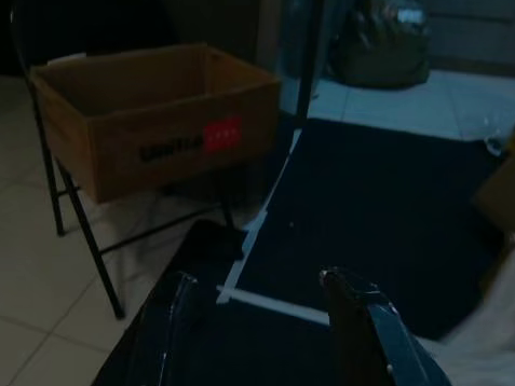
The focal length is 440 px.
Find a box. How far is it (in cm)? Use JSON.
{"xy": [118, 138], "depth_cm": 78.0}
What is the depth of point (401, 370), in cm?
6.9
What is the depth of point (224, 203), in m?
1.221
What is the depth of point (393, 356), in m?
0.071
